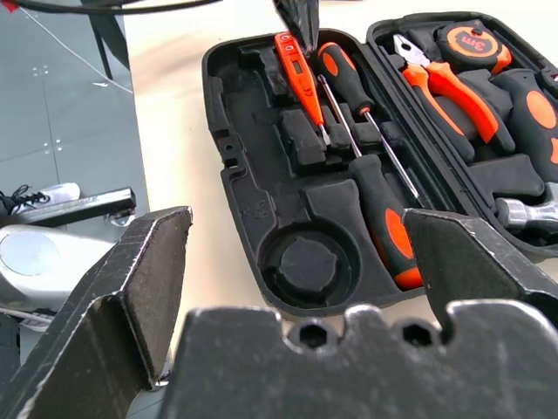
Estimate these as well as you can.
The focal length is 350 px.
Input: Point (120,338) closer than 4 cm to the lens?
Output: No.
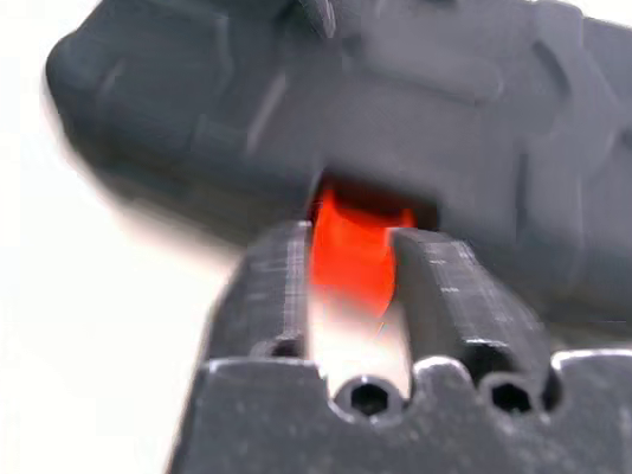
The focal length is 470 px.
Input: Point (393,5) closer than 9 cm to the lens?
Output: No.
